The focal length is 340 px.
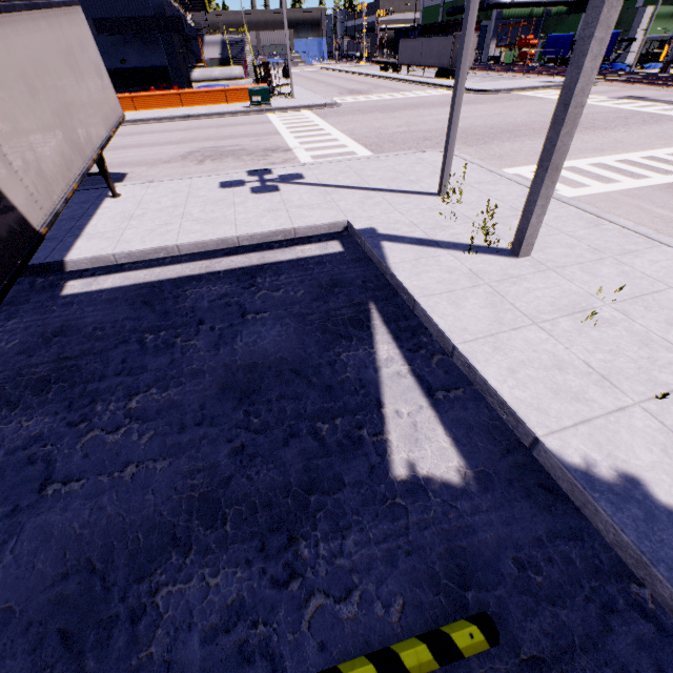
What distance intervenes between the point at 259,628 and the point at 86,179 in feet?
49.0

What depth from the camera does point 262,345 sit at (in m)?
5.59

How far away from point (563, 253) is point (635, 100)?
2435 cm

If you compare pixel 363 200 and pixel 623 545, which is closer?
pixel 623 545

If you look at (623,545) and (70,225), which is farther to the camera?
(70,225)

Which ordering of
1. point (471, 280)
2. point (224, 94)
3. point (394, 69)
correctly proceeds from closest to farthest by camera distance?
point (471, 280) < point (224, 94) < point (394, 69)

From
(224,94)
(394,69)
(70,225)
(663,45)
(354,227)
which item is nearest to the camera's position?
(354,227)

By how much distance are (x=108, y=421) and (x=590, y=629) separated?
580 centimetres

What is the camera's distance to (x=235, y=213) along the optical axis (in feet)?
27.0

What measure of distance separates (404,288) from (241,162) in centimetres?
1083

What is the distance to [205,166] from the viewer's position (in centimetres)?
1286

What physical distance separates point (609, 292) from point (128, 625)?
7.17 m

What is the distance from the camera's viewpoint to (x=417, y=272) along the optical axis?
5.77 m

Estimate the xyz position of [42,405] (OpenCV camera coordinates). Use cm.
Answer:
(-422, 99, 484)

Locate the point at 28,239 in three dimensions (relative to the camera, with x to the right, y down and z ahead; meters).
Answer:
(-4.83, -1.53, 5.28)

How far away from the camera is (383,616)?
10.1ft

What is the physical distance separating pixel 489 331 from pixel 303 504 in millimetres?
3212

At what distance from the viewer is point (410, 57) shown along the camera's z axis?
139ft

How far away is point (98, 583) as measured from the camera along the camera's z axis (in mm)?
3311

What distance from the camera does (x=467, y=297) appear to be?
5168mm

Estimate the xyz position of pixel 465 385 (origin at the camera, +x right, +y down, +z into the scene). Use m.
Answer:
(1.88, 0.71, 4.91)

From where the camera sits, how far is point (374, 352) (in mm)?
5410

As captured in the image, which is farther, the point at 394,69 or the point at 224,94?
the point at 394,69
